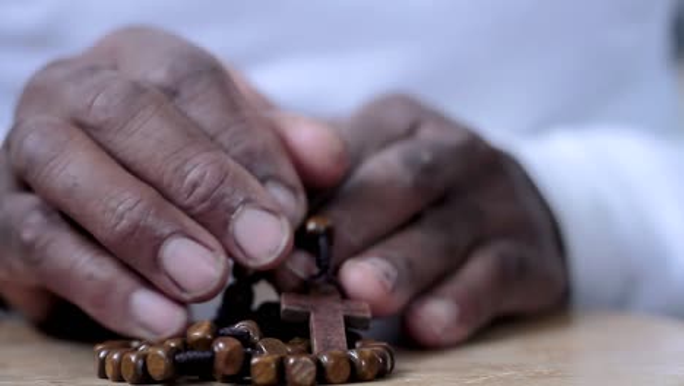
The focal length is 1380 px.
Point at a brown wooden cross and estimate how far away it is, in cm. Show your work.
Position in the image: (325, 316)
Edge pixels: (281, 303), (367, 326)
Apparent size = sqrt((367 - 281)**2 + (326 - 303)**2) = 89 px
Physical size ~ 2.1 cm
Distance = focal length * physical size / apparent size = 1380 * 2.1 / 89 = 32.6 cm
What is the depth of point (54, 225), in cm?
34.3
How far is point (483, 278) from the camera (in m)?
0.390
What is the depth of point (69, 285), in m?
0.340
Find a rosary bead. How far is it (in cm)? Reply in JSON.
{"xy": [227, 357], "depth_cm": 29.3}
